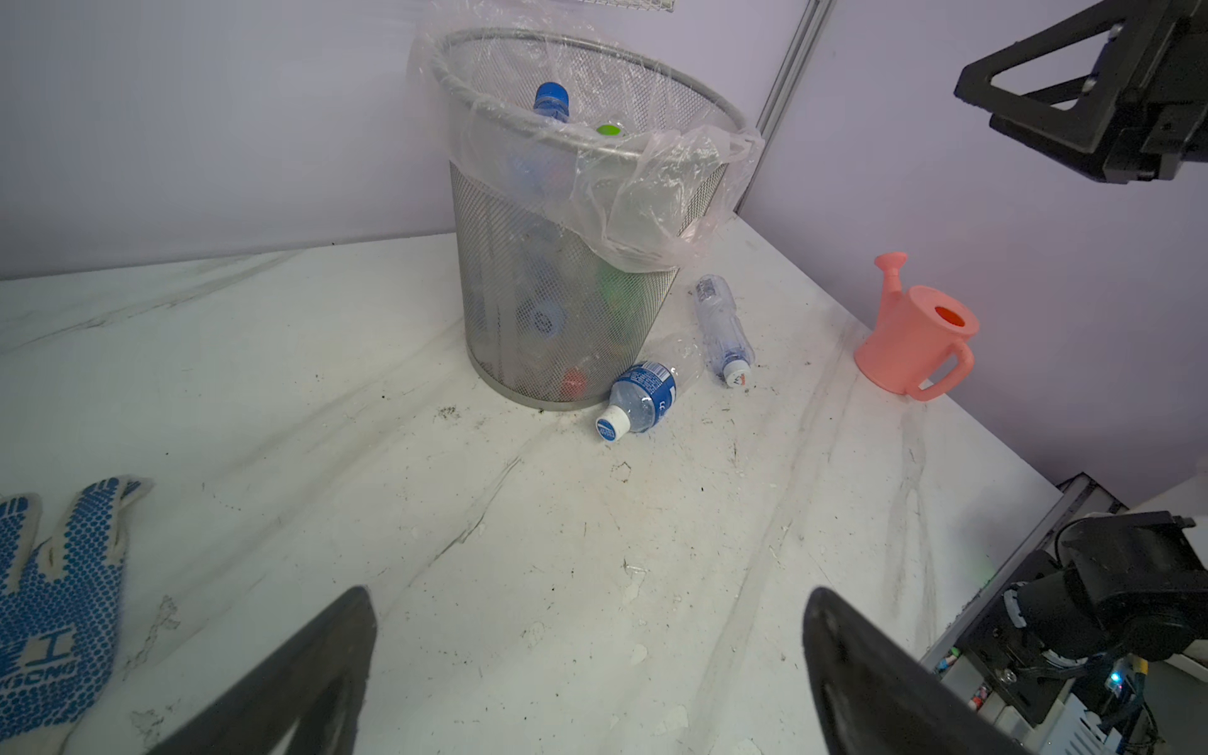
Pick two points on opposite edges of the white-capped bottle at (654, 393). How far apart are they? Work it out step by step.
Real size ≈ 5.8 cm
Opposite edges: (628, 370), (669, 407)
Size in the image = √((669 − 628)² + (407 − 370)²) = 55 px
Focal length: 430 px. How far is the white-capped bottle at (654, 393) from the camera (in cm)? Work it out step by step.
Distance = focal length × real size ÷ size in the image = 430 × 5.8 ÷ 55 = 45.3 cm
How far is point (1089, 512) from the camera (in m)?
0.555
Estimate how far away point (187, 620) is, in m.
0.302
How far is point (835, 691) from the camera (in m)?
0.085
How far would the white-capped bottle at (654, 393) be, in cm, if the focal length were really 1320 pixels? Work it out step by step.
Distance = focal length × real size ÷ size in the image = 1320 × 5.8 ÷ 55 = 139.2 cm
